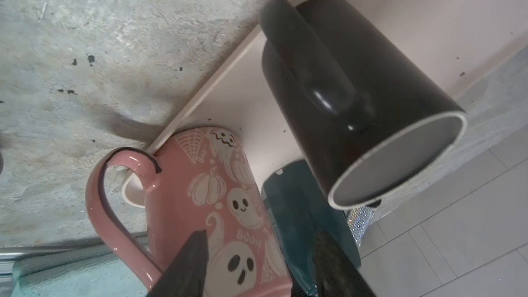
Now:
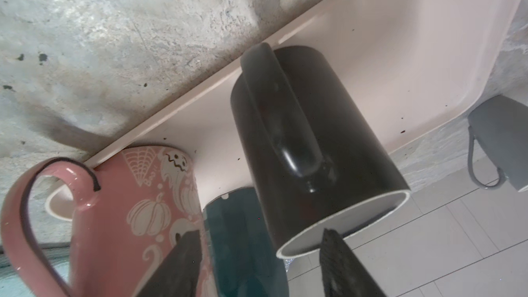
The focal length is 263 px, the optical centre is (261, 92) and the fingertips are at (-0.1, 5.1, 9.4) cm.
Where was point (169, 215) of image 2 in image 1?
[224, 185]
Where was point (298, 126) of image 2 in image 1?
[325, 66]
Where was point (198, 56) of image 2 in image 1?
[222, 30]
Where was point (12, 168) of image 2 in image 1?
[90, 166]
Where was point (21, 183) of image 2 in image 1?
[95, 172]
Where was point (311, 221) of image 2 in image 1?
[355, 157]
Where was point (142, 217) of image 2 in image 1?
[200, 189]
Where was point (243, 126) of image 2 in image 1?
[276, 87]
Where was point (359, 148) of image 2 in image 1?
[396, 77]
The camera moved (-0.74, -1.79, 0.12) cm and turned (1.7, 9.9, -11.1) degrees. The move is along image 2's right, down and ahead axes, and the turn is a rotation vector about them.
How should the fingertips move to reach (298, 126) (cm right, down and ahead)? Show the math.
Same point in image 1: (325, 66)
Lens distortion: small, but non-square pixels can throw off triangulation
Estimated depth ≈ 10.3 cm
Right of the camera = (x - centre x) × depth / focal length = (298 - 261) × 10.3 / 263 = 1.4 cm
Down from the camera = (y - centre y) × depth / focal length = (126 - 92) × 10.3 / 263 = 1.3 cm
Offset = (right, down, depth) - fingertips = (1.4, 1.3, 10.3) - (-0.1, 5.1, 9.4) = (1.5, -3.8, 0.9) cm
Between the fingers? no
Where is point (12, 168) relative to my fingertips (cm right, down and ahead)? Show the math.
Same point in image 1: (90, 166)
Lens distortion: small
With the camera's turn undone = (90, 166) rotated by (-1.7, -9.9, 11.1) degrees = (0, 142)
Shift in y = 142 - 168 = -26 px
Pixels from centre = 142 - 92 = 50 px
Depth = (focal length × move down - pixels from centre × move ahead) / shift = (263 × (-1.79) - 50 × 0.12) / (-26) = (-470.77 - 6) / (-26) = -476.77 / (-26) = 18.3 cm
Right of the camera ≈ -17.3 cm
Down from the camera ≈ 4.9 cm
Offset = (right, down, depth) - fingertips = (-17.3, 4.9, 18.3) - (-0.1, 5.1, 9.4) = (-17.2, -0.2, 8.9) cm
Between the fingers? no
